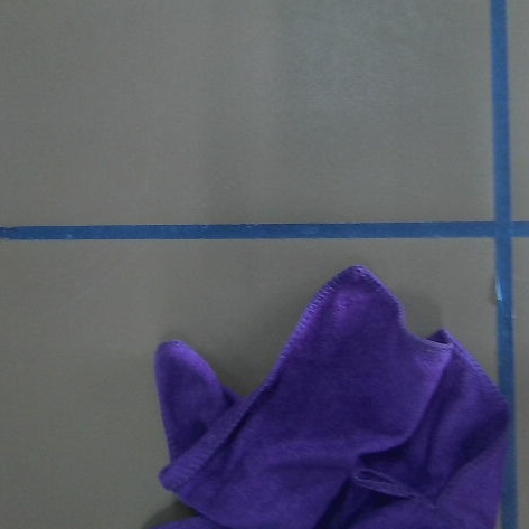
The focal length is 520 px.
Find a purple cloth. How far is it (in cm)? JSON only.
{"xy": [369, 426], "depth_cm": 31.3}
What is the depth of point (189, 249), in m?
0.349
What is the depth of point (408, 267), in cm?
32.9
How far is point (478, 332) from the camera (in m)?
0.322
